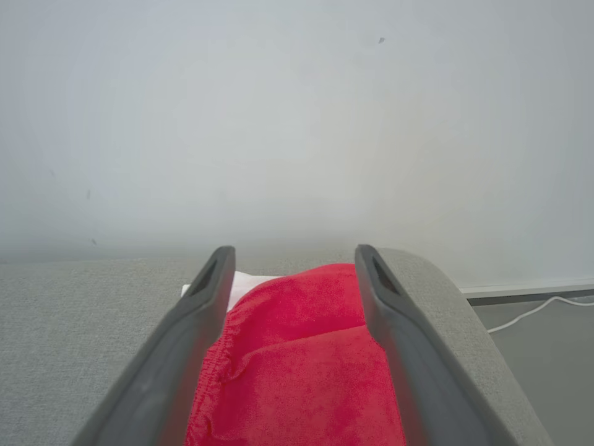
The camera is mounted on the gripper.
(1) How far does the camera sit from point 187,322 (mm)? Roughly is fine. Answer in a sentence.
Solution: From the lens, point 187,322 is about 74 mm away.
(2) Quick one: depth of point 410,145 (mm)? Roughly is fine. Answer in a sentence.
Solution: The camera depth at point 410,145 is 424 mm.
(3) Depth reading at point 77,34 (mm)? Roughly is fine. Answer in a sentence.
Solution: The z-distance from the camera to point 77,34 is 282 mm.
(4) how far point 410,145 from point 578,222
Report lengths in mm. Roughly is fine. Answer in a sentence.
Solution: As the crow flies, point 410,145 to point 578,222 is 379 mm.
(5) Estimate depth: point 80,110. Report lengths in mm. Roughly is fine. Answer in a sentence.
Solution: Point 80,110 is at a depth of 330 mm.
(6) Check whether point 578,222 lies at a greater depth than point 56,117.
Solution: yes
